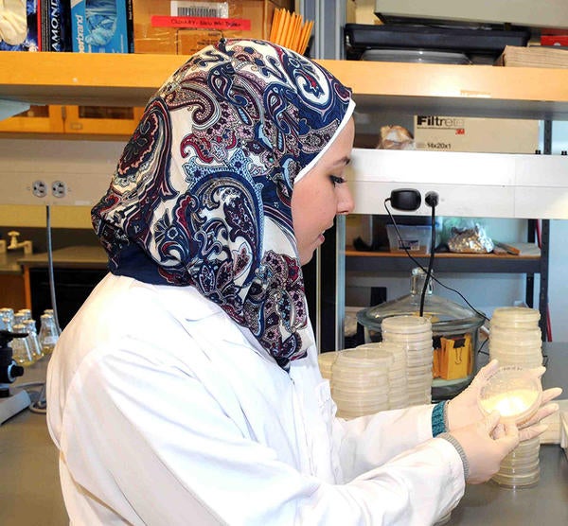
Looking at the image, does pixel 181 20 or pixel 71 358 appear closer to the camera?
pixel 71 358

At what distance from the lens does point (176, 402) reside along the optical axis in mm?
767

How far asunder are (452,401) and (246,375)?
1.37 ft

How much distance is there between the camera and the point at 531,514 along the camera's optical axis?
1123 mm

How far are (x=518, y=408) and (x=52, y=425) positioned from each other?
698 millimetres

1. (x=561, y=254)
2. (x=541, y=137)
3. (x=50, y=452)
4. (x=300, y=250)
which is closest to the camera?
(x=300, y=250)

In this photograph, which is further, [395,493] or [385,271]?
[385,271]

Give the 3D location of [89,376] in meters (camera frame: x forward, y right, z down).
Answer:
(0.76, -0.21, 0.12)

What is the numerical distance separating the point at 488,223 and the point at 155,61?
3012mm

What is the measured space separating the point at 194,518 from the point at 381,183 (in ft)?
3.55

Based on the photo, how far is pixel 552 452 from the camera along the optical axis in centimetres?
136

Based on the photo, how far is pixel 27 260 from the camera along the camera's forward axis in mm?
4004

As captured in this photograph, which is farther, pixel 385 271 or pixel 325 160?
pixel 385 271

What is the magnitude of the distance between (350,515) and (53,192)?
1.32 meters

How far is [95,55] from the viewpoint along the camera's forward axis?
4.84 ft

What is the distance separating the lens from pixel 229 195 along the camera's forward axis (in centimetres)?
79

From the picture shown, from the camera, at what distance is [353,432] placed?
115 centimetres

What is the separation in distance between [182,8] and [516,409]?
1.10 meters

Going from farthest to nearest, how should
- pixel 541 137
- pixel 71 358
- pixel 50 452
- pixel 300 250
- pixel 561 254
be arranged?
pixel 561 254 > pixel 541 137 > pixel 50 452 > pixel 300 250 > pixel 71 358

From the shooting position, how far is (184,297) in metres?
0.85

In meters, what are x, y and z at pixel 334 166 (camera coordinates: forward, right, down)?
(0.94, 0.07, -0.13)

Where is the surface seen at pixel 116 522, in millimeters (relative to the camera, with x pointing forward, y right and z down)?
(848, -206, 320)

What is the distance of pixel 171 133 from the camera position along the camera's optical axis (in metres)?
0.81
